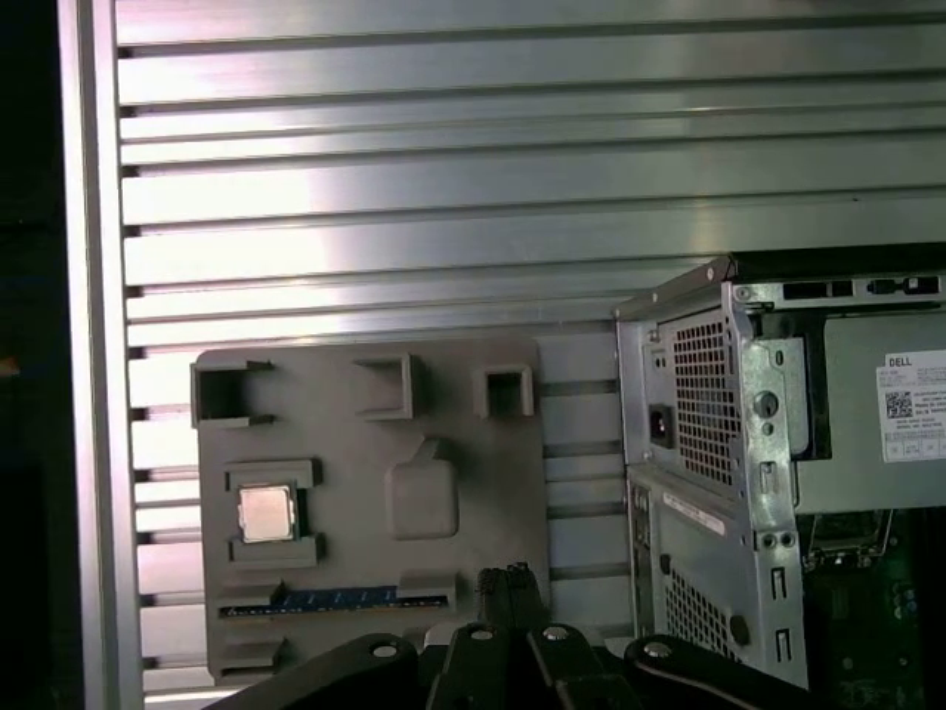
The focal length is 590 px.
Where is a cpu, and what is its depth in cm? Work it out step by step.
Location: (268, 515)
Edges: (266, 483), (268, 540)
Span in the image = sqrt((268 - 266)^2 + (540 - 483)^2) = 57 px
Physical span ≈ 3.5 cm
Distance = focal length * physical span / span in the image = 590 * 3.5 / 57 = 36.2 cm
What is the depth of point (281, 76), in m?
0.387
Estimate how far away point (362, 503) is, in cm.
37.2
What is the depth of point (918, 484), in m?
0.227
